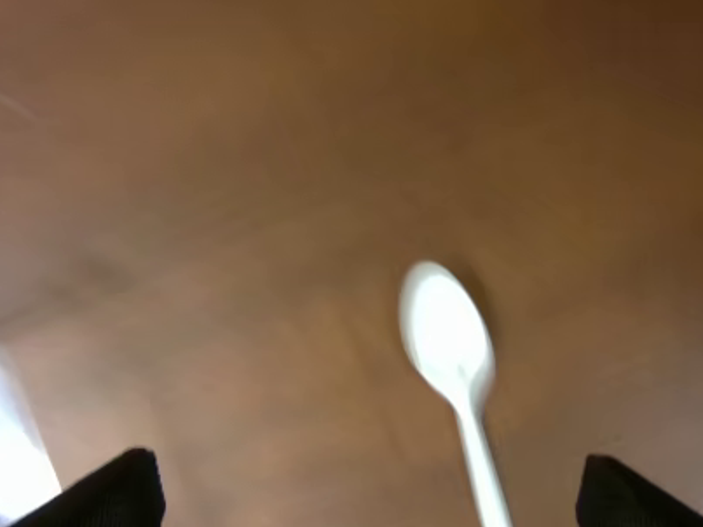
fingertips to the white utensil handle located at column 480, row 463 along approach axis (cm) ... 14
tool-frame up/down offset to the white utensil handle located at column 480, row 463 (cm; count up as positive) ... -12
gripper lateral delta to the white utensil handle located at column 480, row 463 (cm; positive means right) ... +5
